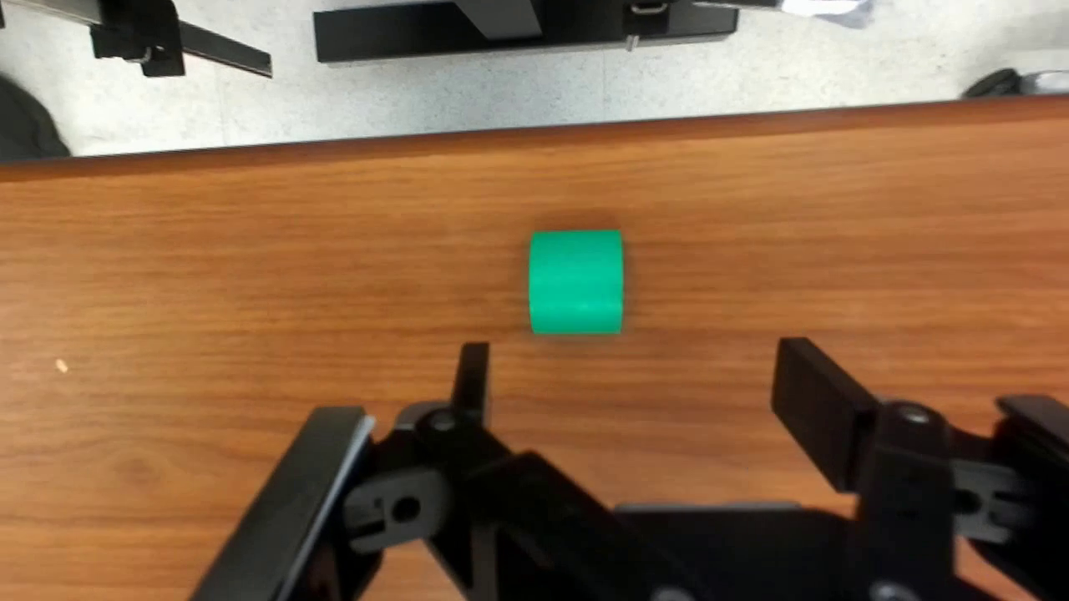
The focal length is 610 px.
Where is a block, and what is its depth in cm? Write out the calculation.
Position in the image: (575, 282)
Opposite edges: (576, 229), (576, 334)
Size in pixels = 334 - 229 = 105 px
True size ≈ 3.4 cm
Distance from the camera = focal length × true size / size in pixels = 610 × 3.4 / 105 = 19.8 cm
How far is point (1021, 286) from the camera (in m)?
0.196
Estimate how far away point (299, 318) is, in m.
0.227
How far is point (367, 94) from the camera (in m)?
0.956
